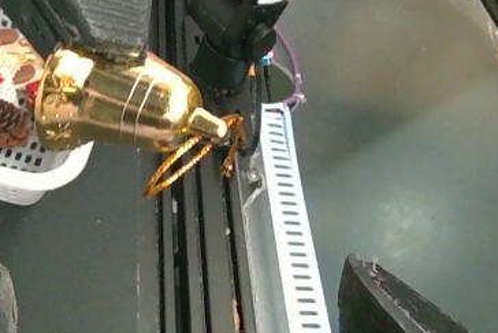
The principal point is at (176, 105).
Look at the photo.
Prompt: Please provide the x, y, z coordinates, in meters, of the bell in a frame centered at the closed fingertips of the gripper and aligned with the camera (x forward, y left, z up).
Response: (0.012, 0.008, 0.033)

